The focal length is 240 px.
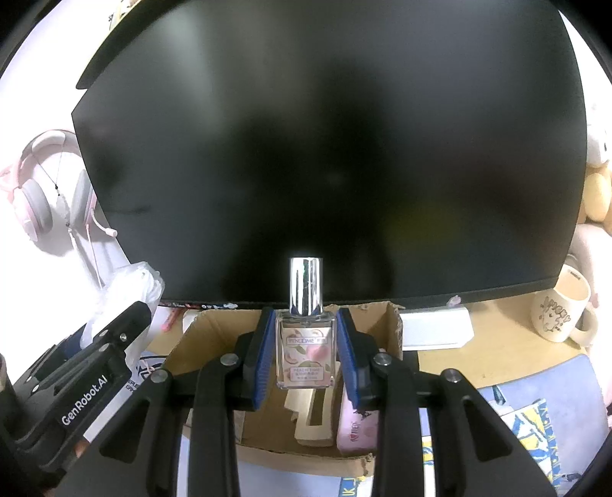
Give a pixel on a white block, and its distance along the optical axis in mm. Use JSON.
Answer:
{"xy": [436, 329], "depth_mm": 245}

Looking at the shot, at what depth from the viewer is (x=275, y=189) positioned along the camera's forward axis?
0.615ft

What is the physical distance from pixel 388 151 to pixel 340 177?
0.042m

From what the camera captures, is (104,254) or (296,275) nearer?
(296,275)

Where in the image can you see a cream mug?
(562, 314)

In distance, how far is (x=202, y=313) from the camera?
0.902 ft

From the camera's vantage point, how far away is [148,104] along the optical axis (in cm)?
15.4

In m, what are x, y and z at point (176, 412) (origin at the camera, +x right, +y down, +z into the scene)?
(-0.043, 0.054, 0.058)

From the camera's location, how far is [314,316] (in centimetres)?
12.0

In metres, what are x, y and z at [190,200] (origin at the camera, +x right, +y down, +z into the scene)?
(-0.113, -0.054, 0.210)

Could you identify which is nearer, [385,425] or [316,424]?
[385,425]

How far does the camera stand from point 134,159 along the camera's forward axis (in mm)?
192

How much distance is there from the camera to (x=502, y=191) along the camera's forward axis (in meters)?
0.141

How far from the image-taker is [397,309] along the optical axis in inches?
8.43

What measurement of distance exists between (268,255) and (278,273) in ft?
0.075

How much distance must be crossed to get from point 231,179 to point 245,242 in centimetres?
6.4

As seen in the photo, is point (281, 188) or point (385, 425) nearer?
point (385, 425)

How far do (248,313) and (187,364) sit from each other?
0.329 ft

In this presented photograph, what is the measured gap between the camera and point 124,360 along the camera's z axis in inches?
3.22

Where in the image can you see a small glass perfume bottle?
[305,344]
